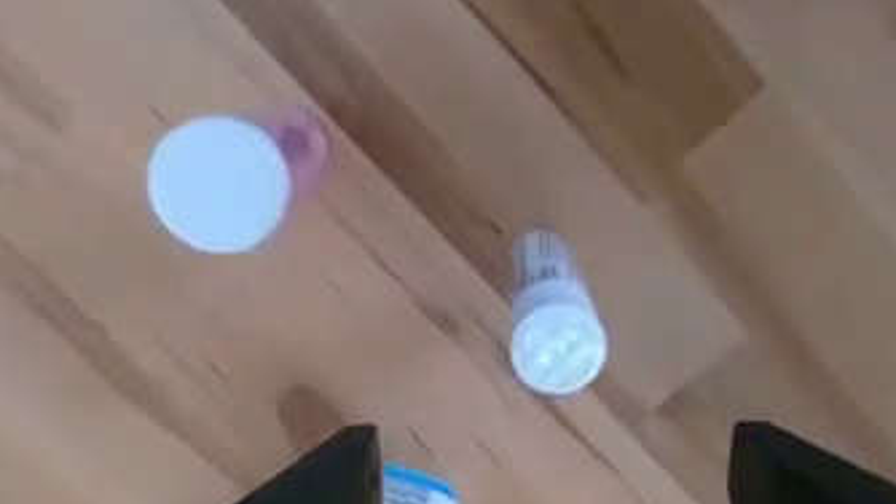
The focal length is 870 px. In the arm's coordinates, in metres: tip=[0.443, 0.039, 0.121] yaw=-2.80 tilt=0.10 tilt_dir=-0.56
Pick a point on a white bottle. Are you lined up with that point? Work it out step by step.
White bottle: pixel (556, 320)
Going straight down, the gripper lands at: (562, 324)
Offset right in the image: about -0.001 m
Offset up in the image: about 0.001 m
Image right, in the arm's axes = (cos(yaw), sin(yaw)) = (cos(-2.80), sin(-2.80)) = (-0.942, -0.335)
Image up, in the arm's axes = (-sin(yaw), cos(yaw)) = (0.335, -0.942)
Move = offset right * image right + offset up * image up = -0.001 * (-0.942, -0.335) + 0.001 * (0.335, -0.942) = (0.001, -0.001) m
New position = tip + move = (0.443, 0.039) + (0.001, -0.001) = (0.444, 0.038) m
Distance to move = sqrt(0.001^2 + (-0.001)^2) = 0.001 m
Lined up (within 0.02 m)? 0.001 < 0.02, so yes
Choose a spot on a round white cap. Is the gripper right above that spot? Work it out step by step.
Round white cap: pixel (215, 164)
Going straight down, the gripper lands at: (562, 324)
Offset right in the image: about -0.066 m
Offset up in the image: about 0.029 m
Image right, in the arm's axes = (cos(yaw), sin(yaw)) = (cos(-2.80), sin(-2.80)) = (-0.942, -0.335)
Image up, in the arm's axes = (-sin(yaw), cos(yaw)) = (0.335, -0.942)
Move = offset right * image right + offset up * image up = -0.066 * (-0.942, -0.335) + 0.029 * (0.335, -0.942) = (0.072, -0.005) m
New position = tip + move = (0.443, 0.039) + (0.072, -0.005) = (0.515, 0.034) m
Distance to move = sqrt(0.072^2 + (-0.005)^2) = 0.072 m
Lined up (within 0.02 m)? 0.072 >= 0.02, so no
